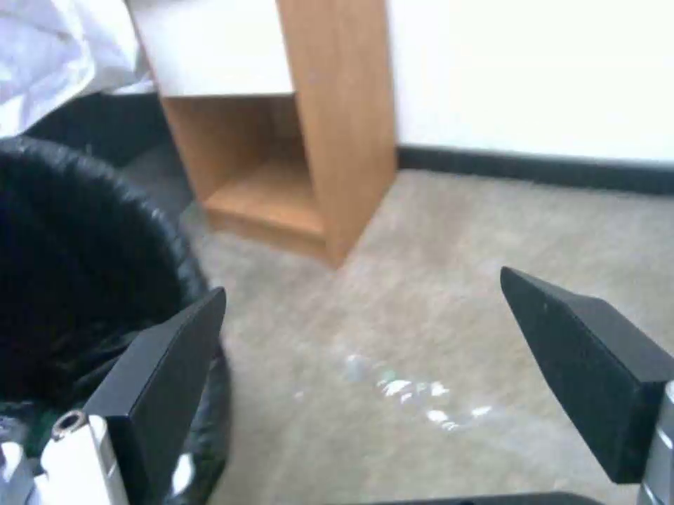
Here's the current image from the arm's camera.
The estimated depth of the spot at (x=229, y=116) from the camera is 87 cm.
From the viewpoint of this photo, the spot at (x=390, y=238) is 72 cm away.
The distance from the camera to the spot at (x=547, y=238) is 61 cm.
